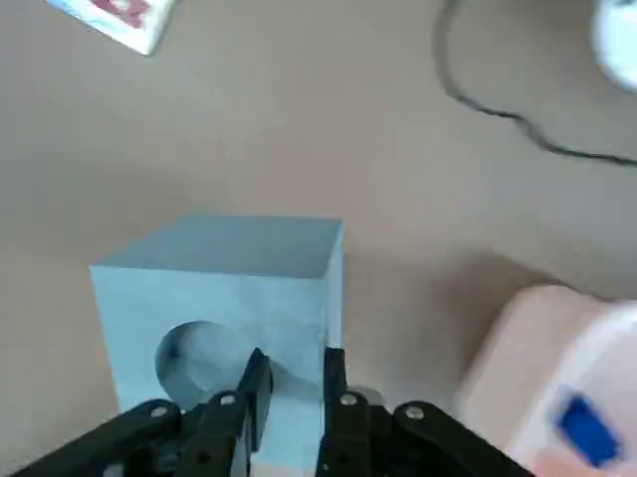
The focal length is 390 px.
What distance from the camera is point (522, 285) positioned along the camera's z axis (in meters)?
0.438

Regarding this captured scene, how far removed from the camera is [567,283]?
1.445ft

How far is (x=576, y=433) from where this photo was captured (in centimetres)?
37.4

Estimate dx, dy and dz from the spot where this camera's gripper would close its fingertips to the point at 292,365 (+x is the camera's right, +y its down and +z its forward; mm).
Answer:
(-2, -5, -9)

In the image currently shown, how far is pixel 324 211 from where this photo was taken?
41.6cm

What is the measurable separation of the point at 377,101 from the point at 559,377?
29.6 cm

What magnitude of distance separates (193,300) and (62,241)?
357 mm

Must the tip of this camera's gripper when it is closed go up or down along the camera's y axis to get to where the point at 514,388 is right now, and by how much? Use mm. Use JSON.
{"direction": "down", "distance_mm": 70}

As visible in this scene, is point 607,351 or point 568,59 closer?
point 568,59

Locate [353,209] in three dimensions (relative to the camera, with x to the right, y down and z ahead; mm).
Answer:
(36, -38, 417)

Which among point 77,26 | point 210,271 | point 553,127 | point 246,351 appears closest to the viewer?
point 210,271

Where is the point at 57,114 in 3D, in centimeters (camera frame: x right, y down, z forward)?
(-26.7, -13.1, 38.8)

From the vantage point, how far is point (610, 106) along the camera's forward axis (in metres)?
0.404

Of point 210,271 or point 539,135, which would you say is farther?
point 539,135

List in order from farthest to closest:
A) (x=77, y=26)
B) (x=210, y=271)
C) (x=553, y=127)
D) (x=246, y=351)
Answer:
(x=553, y=127) > (x=77, y=26) > (x=246, y=351) > (x=210, y=271)

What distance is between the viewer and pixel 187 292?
14.2cm

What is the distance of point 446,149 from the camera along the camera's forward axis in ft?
1.336

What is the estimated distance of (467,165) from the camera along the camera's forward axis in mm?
411

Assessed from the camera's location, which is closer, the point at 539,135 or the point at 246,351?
the point at 246,351

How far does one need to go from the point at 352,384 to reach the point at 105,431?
0.392m

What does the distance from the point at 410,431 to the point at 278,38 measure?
1.264 ft

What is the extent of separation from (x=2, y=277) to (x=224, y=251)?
0.405m

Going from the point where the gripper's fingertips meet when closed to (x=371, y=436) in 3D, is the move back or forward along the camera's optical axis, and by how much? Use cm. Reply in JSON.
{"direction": "back", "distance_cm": 6.1}

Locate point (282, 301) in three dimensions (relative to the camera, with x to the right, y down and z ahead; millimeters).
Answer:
(-14, 21, 138)

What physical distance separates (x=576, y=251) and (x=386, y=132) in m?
0.256

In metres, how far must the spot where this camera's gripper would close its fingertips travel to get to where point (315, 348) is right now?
0.019

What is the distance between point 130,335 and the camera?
15.3 cm
